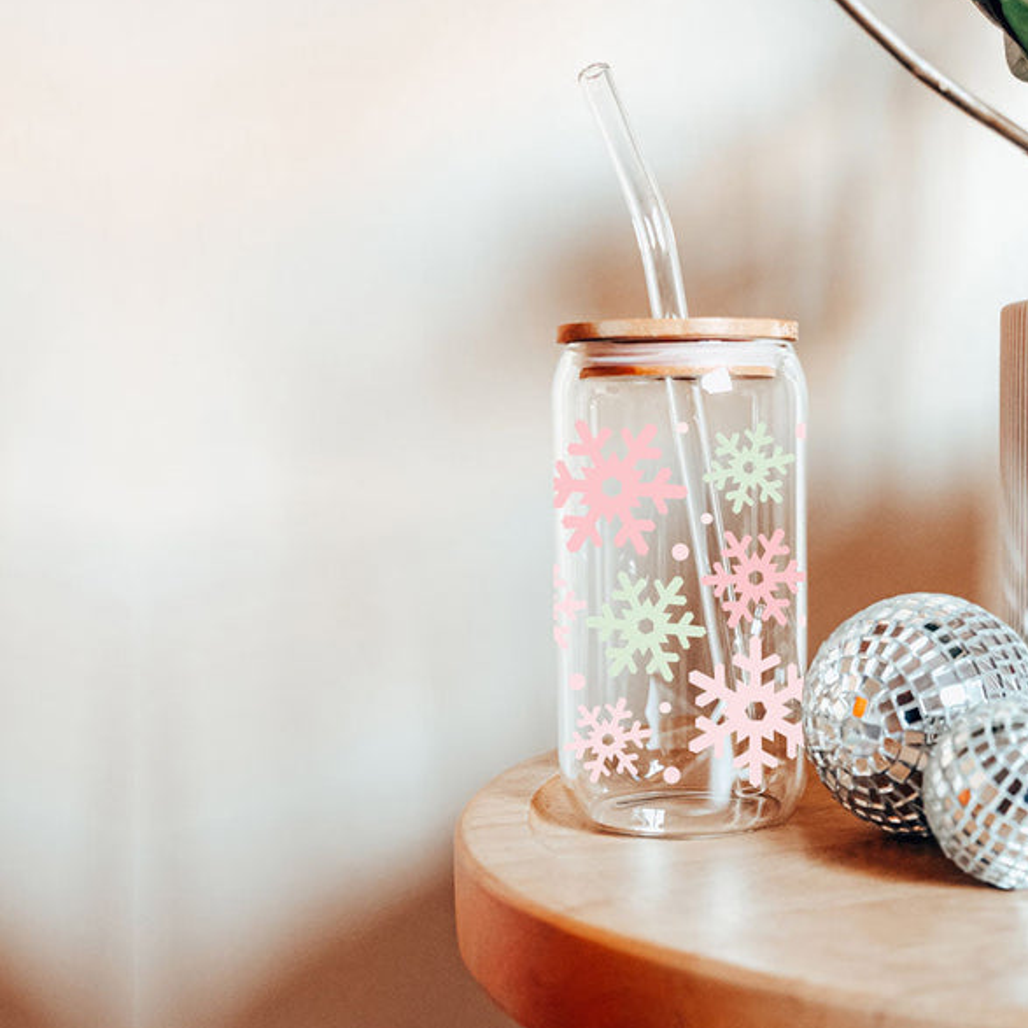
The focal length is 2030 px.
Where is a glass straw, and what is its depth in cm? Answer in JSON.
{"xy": [664, 309], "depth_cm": 59.7}
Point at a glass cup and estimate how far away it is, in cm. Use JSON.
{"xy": [680, 571], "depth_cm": 56.3}
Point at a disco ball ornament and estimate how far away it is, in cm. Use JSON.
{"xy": [902, 697], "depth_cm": 50.3}
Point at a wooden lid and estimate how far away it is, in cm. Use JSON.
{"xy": [676, 330], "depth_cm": 53.0}
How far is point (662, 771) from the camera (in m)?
0.57
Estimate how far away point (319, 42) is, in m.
0.70
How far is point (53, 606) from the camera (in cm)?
69.3
